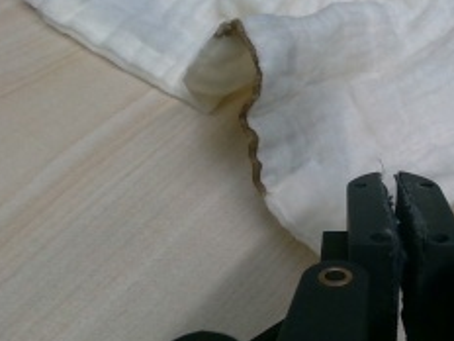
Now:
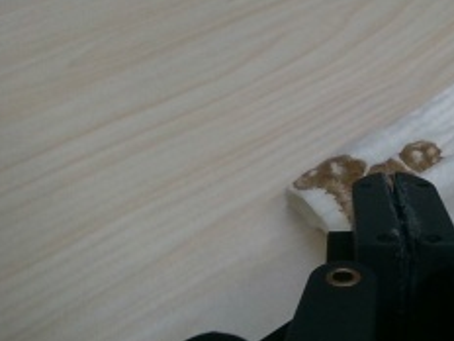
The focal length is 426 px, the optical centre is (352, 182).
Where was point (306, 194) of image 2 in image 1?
moved
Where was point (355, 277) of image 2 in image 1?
on the gripper
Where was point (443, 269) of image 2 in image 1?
on the gripper
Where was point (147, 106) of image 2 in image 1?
out of view
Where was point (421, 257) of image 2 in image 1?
on the gripper
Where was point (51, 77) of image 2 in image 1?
out of view
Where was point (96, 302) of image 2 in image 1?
out of view
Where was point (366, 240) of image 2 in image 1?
on the gripper
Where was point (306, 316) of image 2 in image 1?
on the gripper
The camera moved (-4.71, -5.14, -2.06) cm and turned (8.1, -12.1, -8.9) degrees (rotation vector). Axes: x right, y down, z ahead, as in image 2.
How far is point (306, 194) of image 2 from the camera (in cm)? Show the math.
Same point in image 1: it moved, so can't triangulate
Estimated depth ≈ 18.7 cm
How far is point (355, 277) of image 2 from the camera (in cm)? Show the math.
Same point in image 1: it moves with the camera, so can't triangulate
Estimated depth ≈ 7.2 cm
